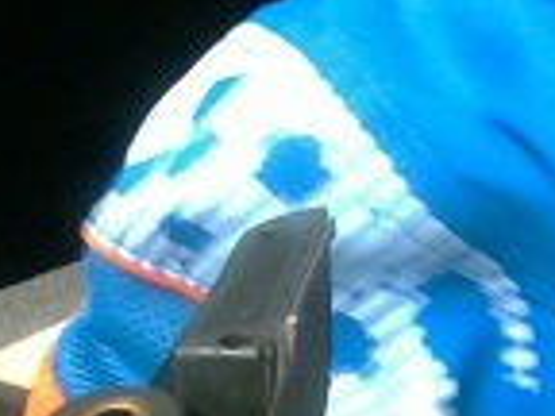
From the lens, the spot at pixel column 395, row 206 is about 13.1 centimeters away.
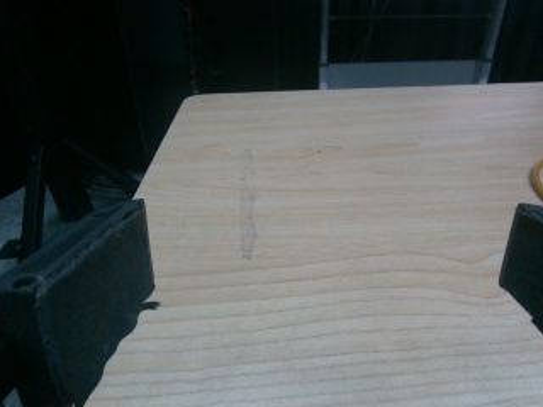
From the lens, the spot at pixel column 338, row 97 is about 46.5 centimeters away.
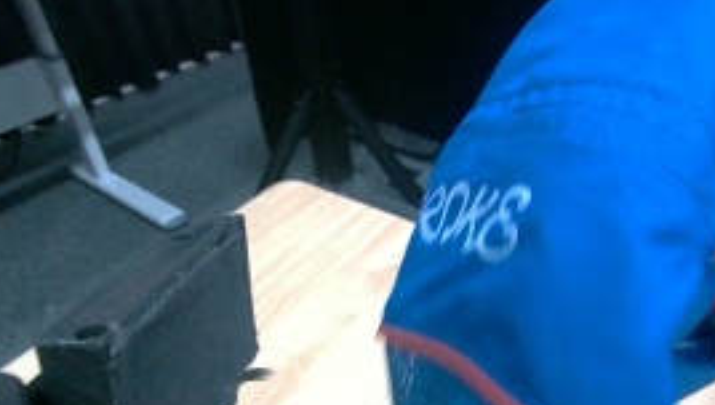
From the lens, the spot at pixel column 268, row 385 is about 42.7 centimeters away.
